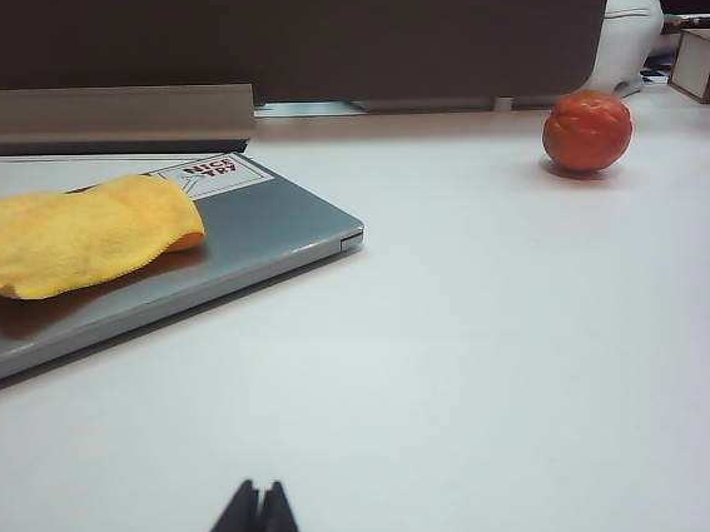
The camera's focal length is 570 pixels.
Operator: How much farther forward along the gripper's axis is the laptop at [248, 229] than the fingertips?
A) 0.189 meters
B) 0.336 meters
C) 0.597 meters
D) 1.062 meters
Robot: B) 0.336 meters
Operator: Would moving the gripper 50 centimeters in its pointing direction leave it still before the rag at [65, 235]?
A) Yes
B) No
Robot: B) No
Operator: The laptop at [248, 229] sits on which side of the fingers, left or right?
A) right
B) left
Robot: B) left
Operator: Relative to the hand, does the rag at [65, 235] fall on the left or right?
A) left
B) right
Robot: A) left
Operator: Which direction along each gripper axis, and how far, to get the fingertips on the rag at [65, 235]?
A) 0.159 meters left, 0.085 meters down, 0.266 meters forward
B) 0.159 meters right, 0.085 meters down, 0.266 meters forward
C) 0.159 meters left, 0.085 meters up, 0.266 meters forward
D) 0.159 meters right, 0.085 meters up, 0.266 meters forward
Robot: A) 0.159 meters left, 0.085 meters down, 0.266 meters forward
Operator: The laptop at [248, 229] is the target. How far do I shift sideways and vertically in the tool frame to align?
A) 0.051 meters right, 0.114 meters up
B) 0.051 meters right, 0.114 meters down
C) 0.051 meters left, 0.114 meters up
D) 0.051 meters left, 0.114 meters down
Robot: D) 0.051 meters left, 0.114 meters down
